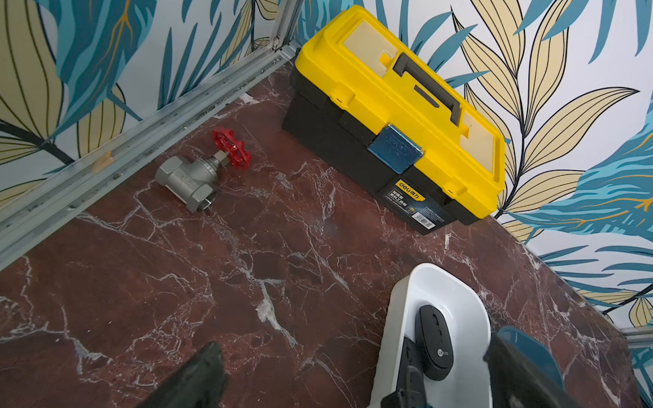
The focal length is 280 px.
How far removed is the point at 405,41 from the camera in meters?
0.53

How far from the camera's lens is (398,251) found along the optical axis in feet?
1.62

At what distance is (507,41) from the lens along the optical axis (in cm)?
45.4

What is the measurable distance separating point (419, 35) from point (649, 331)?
95.4 cm

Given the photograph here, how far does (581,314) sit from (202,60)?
100.1 cm

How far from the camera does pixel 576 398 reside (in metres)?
0.53

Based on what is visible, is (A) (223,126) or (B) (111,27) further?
(A) (223,126)

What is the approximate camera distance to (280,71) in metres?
0.55

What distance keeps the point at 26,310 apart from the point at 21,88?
0.612ft

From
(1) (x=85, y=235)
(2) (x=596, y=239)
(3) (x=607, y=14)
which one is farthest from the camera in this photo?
(2) (x=596, y=239)

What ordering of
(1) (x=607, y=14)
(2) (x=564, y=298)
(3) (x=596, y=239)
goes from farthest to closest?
1. (2) (x=564, y=298)
2. (3) (x=596, y=239)
3. (1) (x=607, y=14)

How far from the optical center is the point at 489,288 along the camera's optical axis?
0.55 m

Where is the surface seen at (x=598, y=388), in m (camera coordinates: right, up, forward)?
(0.600, -0.380, 0.574)

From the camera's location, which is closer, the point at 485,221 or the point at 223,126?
the point at 223,126

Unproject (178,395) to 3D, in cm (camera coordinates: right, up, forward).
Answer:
(-3.6, -4.4, 7.6)

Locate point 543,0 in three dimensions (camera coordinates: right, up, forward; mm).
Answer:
(344, 303, 400)

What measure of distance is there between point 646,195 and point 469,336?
46.4 cm

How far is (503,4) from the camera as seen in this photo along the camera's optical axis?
1.399ft

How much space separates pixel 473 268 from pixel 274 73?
538mm

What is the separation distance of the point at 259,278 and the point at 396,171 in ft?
0.79

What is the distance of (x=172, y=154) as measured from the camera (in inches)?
15.72

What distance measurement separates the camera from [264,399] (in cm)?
33.0

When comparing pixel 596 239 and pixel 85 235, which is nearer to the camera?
pixel 85 235
